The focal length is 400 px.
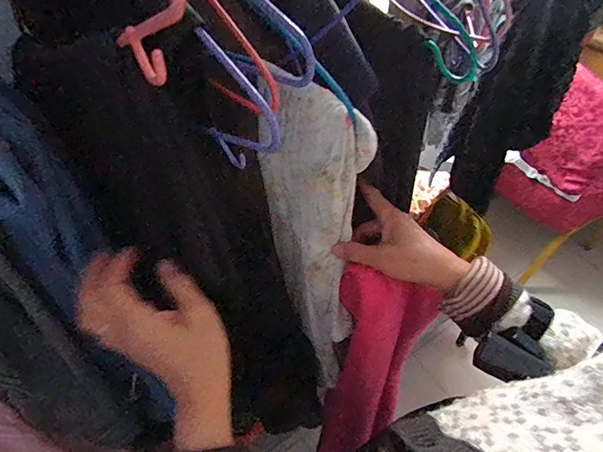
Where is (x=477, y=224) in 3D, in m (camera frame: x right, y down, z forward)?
(0.496, -0.004, 1.100)

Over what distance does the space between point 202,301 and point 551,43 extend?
73.1 centimetres

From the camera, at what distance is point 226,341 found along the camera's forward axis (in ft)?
1.149

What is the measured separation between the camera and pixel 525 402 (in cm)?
27.9

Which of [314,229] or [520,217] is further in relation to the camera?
[520,217]

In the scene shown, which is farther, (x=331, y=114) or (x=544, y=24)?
(x=544, y=24)

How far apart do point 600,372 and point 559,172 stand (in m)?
1.355

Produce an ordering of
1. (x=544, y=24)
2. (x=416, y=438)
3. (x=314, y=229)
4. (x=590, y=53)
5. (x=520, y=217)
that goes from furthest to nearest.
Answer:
(x=520, y=217), (x=590, y=53), (x=544, y=24), (x=314, y=229), (x=416, y=438)

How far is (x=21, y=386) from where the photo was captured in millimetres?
418

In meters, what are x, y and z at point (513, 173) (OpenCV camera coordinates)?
(0.829, -0.203, 1.507)

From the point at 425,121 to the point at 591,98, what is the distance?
0.774 m

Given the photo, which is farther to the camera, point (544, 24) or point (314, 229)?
point (544, 24)

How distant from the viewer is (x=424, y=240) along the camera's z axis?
1.352 ft

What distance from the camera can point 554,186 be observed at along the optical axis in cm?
142.9

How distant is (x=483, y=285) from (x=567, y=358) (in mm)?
99

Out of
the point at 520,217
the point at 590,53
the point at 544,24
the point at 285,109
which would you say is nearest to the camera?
the point at 285,109

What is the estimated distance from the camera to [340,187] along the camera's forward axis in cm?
35.7

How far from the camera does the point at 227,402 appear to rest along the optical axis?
0.336m

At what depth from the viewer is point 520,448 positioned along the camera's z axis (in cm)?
24.8

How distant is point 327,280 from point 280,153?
158mm

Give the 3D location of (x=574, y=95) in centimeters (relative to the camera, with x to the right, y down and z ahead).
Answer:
(81.1, -38.9, 113.2)

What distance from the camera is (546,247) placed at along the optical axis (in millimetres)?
1757

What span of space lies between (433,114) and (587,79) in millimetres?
735
